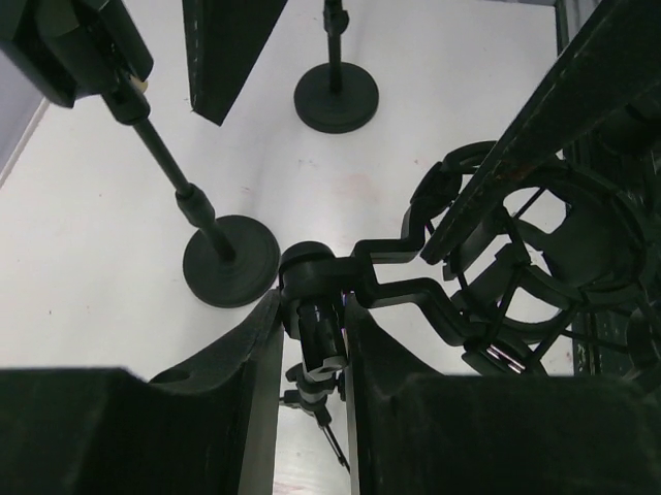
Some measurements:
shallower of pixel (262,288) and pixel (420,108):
pixel (262,288)
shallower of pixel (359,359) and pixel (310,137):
pixel (359,359)
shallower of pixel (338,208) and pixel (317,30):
pixel (338,208)
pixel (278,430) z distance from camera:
393 mm
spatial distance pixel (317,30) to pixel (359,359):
638 mm
